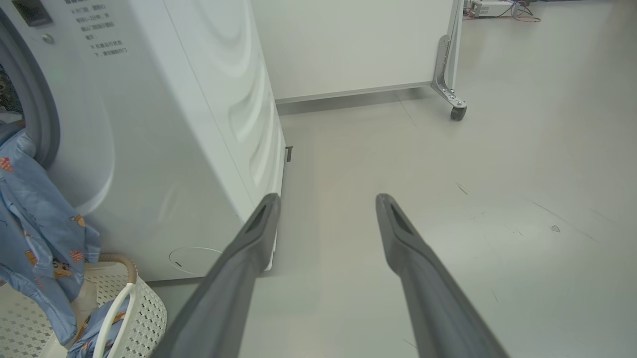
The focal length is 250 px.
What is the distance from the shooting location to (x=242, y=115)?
0.428m

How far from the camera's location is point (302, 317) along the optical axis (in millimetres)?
445

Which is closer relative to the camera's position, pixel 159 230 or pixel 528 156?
pixel 159 230

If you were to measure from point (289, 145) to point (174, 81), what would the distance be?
66.6 cm

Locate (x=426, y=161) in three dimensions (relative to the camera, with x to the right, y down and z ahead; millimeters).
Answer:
(329, -103, 724)

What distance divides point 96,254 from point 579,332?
0.782 metres

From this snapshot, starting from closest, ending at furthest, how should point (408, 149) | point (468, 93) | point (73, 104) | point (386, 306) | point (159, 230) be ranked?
point (73, 104) < point (159, 230) < point (386, 306) < point (408, 149) < point (468, 93)

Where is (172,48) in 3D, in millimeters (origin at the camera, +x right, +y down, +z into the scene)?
(-143, -145, 237)

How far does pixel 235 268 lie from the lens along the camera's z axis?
0.073 metres

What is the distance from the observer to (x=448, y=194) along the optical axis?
61.7cm

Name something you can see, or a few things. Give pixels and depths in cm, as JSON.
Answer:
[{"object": "castor", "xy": [457, 112], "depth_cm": 84.7}, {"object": "printed lines", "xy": [100, 34], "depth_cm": 19.6}]

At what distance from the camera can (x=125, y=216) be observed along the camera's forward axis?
346 millimetres

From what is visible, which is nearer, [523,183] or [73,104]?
[73,104]

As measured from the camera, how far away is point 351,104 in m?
1.082

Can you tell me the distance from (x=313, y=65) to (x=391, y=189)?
0.575 meters

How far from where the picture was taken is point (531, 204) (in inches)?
21.92

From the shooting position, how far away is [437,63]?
2.978 ft

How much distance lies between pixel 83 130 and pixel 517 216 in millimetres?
784
